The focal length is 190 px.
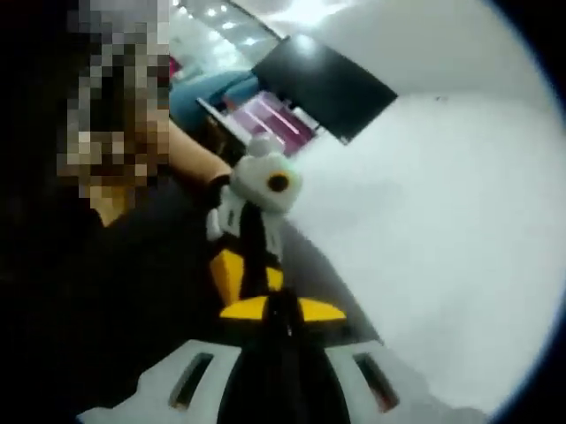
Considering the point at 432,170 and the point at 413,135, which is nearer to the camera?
the point at 432,170

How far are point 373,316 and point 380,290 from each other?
0.352 ft

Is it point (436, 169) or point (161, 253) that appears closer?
point (161, 253)

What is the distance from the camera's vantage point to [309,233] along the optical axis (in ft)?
3.908

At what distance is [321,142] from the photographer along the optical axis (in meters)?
1.998

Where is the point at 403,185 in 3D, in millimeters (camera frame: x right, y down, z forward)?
(612, -148, 809)

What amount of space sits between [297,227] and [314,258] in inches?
27.22

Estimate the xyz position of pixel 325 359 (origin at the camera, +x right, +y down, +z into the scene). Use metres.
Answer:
(0.015, 0.052, 0.051)

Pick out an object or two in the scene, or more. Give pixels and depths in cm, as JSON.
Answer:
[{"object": "black board", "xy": [323, 84], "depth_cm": 66.9}]

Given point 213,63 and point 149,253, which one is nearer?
point 149,253

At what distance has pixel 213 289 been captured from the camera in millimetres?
150

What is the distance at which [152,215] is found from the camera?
14.9 cm

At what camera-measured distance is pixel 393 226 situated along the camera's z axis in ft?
2.406

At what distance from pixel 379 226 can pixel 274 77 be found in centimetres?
87.8

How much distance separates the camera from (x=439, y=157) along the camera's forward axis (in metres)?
0.686

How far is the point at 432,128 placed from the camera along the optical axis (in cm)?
82.2

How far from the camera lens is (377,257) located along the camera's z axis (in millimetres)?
710

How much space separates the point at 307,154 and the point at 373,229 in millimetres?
1511
